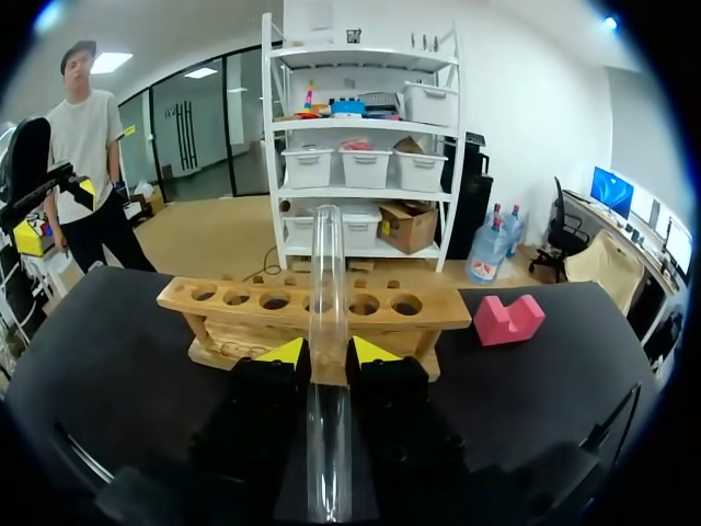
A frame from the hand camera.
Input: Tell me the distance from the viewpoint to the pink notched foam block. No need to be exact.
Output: 0.2 metres
